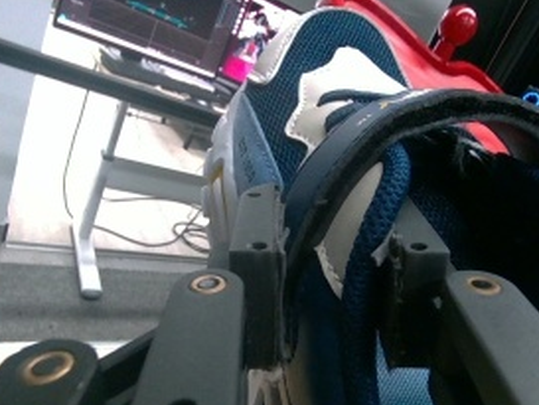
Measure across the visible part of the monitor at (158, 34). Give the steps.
Actual size ≈ 54.5 cm
Edges: (79, 34), (230, 34)
Size in pixels = 230 - 79 = 151 px
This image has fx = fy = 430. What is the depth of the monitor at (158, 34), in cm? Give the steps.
Distance from the camera = focal length × actual size / size in pixels = 430 × 54.5 / 151 = 155.2 cm
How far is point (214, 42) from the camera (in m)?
1.652
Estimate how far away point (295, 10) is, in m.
1.793
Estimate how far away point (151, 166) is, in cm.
176.4
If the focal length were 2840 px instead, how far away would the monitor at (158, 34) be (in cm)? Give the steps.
Distance from the camera = focal length × actual size / size in pixels = 2840 × 54.5 / 151 = 1025.0 cm
